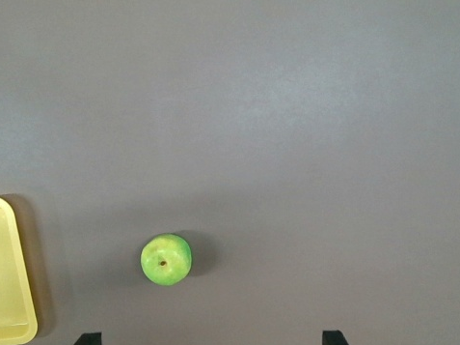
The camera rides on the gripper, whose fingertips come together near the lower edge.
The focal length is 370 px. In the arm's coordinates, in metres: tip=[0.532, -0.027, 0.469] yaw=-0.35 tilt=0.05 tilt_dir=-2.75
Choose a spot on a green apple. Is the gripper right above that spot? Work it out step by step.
Green apple: at (165, 256)
Spot straight below the gripper: (238, 196)
Error right in the picture ~ -0.112 m
Error up in the picture ~ -0.084 m
Picture right, in the arm's axes = (cos(yaw), sin(yaw)) = (cos(-0.35), sin(-0.35)) = (0.939, -0.343)
Picture up, in the arm's axes = (-sin(yaw), cos(yaw)) = (0.343, 0.939)
Move = error right * picture right + error up * picture up = -0.112 * (0.939, -0.343) + (-0.084) * (0.343, 0.939) = (-0.134, -0.040) m
Target = tip + move = (0.532, -0.027) + (-0.134, -0.040) = (0.398, -0.067) m
Length of the move = sqrt((-0.134)**2 + (-0.040)**2) = 0.140 m
Lined up (within 0.02 m)? 0.140 >= 0.02, so no
